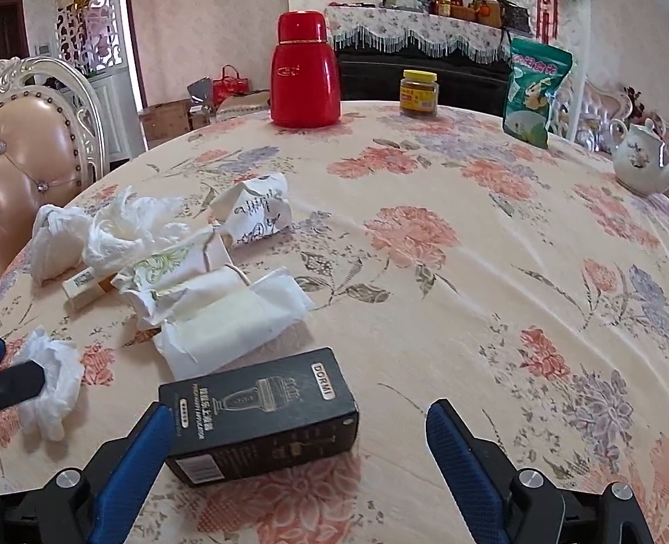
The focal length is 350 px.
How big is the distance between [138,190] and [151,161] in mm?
127

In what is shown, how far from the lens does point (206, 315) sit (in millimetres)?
199

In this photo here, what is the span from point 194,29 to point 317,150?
3.90 metres

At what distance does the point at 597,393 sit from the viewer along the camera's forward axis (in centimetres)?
18.2

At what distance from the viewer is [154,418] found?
9.1cm

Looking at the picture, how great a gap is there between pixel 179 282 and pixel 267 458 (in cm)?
13.5

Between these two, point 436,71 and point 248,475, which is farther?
point 436,71

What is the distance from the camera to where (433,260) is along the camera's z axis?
0.29 meters

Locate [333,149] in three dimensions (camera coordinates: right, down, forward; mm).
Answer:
(1, -188, 521)

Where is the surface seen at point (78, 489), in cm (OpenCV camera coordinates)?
(-5.8, 4.8, 5.3)

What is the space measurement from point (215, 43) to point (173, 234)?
4.06 meters

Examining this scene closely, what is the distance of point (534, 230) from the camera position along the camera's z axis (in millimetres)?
350

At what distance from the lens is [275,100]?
0.62 meters

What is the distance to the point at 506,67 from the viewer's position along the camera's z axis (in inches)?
81.68

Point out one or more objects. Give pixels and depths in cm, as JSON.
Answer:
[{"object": "black box", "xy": [261, 414], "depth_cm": 13.2}]

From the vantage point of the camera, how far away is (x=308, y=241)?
0.31m

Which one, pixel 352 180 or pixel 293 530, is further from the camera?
pixel 352 180

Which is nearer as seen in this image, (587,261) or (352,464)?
(352,464)
